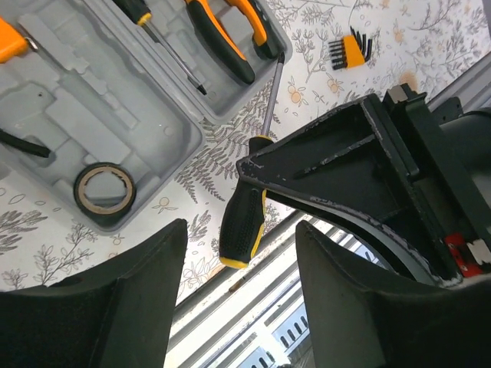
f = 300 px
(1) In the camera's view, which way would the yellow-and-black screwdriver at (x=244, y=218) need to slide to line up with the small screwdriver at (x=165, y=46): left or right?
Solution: Left.
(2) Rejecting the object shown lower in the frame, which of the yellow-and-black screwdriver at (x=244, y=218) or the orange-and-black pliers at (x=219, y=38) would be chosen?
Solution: The orange-and-black pliers.
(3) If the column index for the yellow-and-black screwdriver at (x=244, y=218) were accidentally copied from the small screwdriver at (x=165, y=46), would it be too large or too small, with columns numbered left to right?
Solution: Too small.
